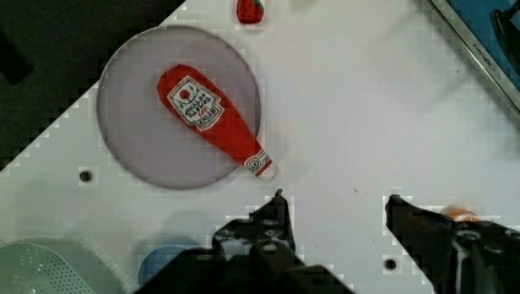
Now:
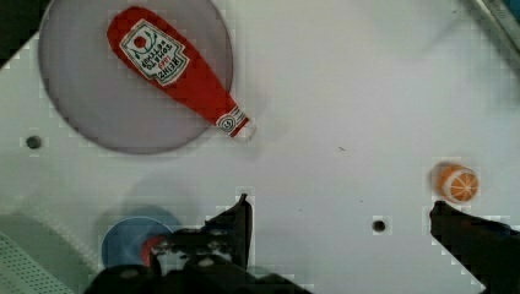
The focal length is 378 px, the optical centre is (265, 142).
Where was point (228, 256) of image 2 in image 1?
on the gripper
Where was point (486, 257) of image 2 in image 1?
on the gripper
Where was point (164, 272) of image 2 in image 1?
on the gripper
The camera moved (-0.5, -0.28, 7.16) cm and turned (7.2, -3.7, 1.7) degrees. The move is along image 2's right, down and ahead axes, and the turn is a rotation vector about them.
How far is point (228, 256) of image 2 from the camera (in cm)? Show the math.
Same point in image 1: it moves with the camera, so can't triangulate
Depth ≈ 10.8 cm
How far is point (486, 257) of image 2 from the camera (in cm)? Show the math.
Same point in image 1: it moves with the camera, so can't triangulate
Depth ≈ 13.0 cm
